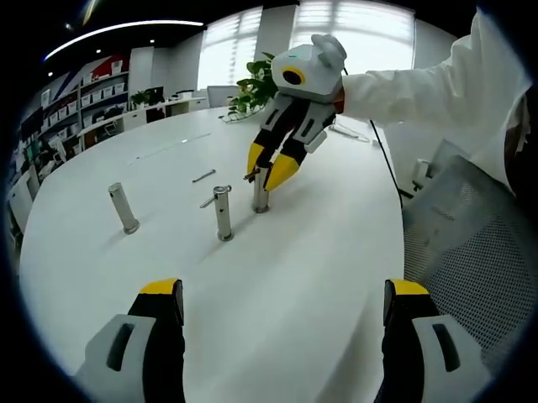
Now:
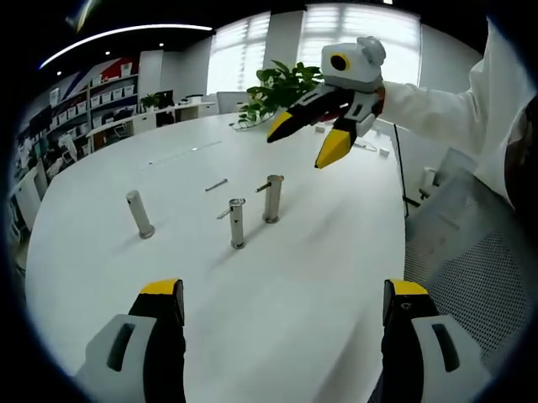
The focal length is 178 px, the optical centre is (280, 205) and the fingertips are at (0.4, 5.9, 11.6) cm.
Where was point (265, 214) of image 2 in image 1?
[254, 204]
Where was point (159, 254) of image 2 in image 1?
[145, 249]
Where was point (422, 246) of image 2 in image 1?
[420, 236]
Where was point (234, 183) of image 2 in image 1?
[222, 173]
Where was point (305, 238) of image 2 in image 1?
[297, 228]
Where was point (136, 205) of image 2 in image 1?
[119, 199]
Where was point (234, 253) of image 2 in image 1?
[221, 246]
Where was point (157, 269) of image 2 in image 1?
[145, 264]
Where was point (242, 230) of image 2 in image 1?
[229, 220]
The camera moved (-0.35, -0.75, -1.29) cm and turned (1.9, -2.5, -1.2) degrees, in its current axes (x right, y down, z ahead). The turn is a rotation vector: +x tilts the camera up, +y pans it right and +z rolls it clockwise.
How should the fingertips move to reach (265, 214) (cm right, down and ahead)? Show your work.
Match in image 1: (254, 204)
Lens distortion: small
Without the rotation = (254, 204) rotated by (-1.9, 2.5, 1.2) degrees = (262, 209)
Shift in y = 209 - 214 = -5 px, too small to triangulate
Depth by eye ≈ 25.1 cm
Right of the camera = (x - centre x) * depth / focal length = (265 - 280) * 25.1 / 178 = -2.1 cm
Down from the camera = (y - centre y) * depth / focal length = (214 - 205) * 25.1 / 178 = 1.3 cm
From the fingertips = (right, down, depth) - fingertips = (-2.1, 1.3, 25.1) - (0.4, 5.9, 11.6) = (-2.5, -4.6, 13.5) cm
Would closing now pinch that exact spot? no
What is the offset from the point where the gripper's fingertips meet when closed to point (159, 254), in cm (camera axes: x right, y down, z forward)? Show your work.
Match in image 1: (145, 249)
Lens distortion: too large to triangulate
Depth by eye ≈ 17.6 cm
Right of the camera ≈ -14.9 cm
Down from the camera ≈ 6.1 cm
From the fingertips = (right, down, depth) - fingertips = (-14.9, 6.1, 17.6) - (0.4, 5.9, 11.6) = (-15.3, 0.2, 6.0) cm
Would closing now pinch that exact spot? no
